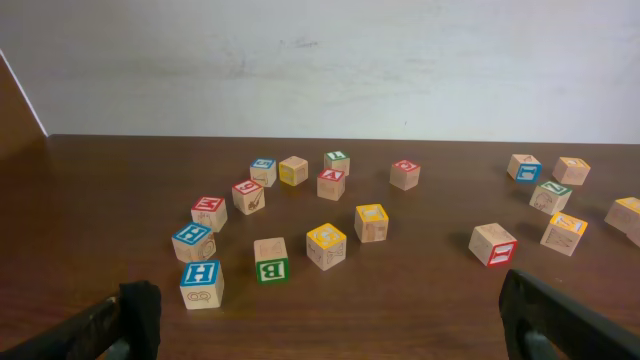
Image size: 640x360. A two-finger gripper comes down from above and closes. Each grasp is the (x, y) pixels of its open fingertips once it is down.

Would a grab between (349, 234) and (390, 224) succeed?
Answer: Yes

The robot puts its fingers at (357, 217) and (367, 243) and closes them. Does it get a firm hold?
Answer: Yes

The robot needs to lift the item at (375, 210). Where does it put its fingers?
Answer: [[348, 231], [391, 226]]

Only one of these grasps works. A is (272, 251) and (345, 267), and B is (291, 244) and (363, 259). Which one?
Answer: B

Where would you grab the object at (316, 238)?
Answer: [[300, 270], [348, 237]]

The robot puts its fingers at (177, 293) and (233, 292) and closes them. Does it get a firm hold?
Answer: Yes

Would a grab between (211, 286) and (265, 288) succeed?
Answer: No

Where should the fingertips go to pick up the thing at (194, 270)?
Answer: [[176, 292], [234, 290]]

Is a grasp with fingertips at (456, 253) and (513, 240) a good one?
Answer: Yes

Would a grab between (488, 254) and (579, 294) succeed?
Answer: No

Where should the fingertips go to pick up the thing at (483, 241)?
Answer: [[454, 246], [526, 255]]

